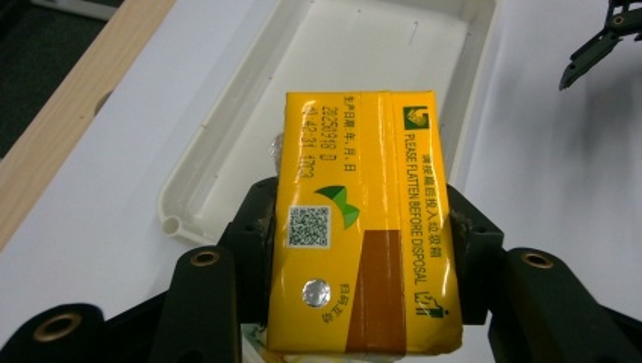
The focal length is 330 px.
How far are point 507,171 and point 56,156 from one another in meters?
0.435

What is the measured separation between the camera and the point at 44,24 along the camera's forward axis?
1366 millimetres

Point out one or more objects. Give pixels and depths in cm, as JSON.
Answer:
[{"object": "yellow carton", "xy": [364, 220], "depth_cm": 8.0}]

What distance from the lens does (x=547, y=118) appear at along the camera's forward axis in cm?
29.1

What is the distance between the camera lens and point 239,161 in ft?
0.971

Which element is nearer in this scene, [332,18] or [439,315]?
[439,315]

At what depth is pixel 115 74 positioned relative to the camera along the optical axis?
0.373 m

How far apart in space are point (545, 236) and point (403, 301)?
0.782 ft

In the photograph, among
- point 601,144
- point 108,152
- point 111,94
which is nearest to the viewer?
point 601,144

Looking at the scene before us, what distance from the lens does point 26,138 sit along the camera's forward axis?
1.145ft

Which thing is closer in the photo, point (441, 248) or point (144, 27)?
point (441, 248)

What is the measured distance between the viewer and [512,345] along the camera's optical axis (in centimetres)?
6.5

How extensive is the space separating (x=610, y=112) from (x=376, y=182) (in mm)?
325

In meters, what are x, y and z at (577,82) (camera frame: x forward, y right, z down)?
(0.304, 0.242, -0.092)

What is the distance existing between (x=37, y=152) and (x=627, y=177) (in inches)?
21.78

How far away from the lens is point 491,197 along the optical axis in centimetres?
26.7

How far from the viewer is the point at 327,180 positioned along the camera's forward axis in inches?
3.33

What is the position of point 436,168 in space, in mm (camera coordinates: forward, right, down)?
(85, 31, -3)
